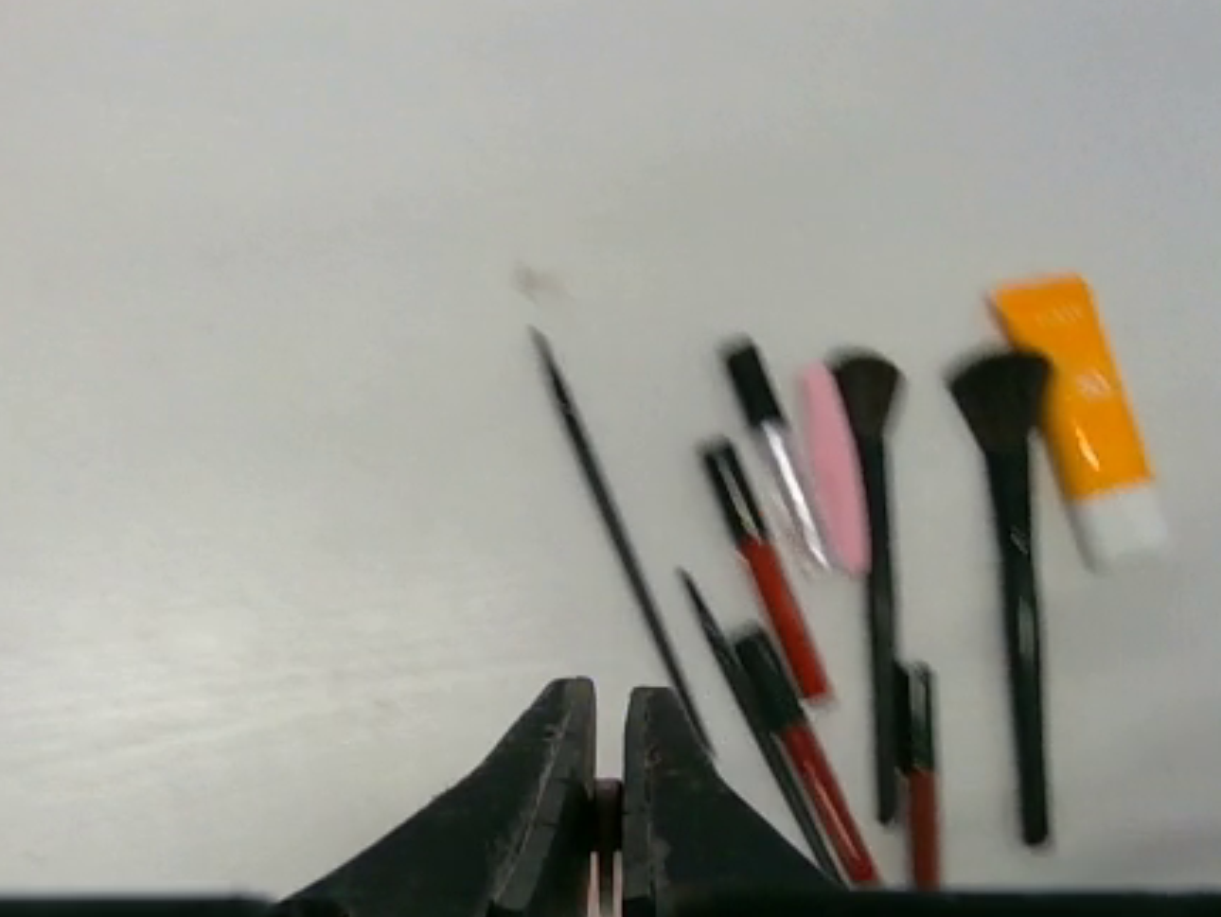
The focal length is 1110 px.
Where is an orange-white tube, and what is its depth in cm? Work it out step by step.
Position in the image: (1080, 410)
Endpoints: (1034, 280), (1137, 551)
Size in the image = √((1137 - 1034)² + (551 - 280)²) = 290 px
Physical size ≈ 11.4 cm
Distance from the camera = focal length · physical size / size in the image = 1110 · 11.4 / 290 = 43.6 cm
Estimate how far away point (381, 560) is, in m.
0.374
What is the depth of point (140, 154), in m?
0.376
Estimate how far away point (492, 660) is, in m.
0.377
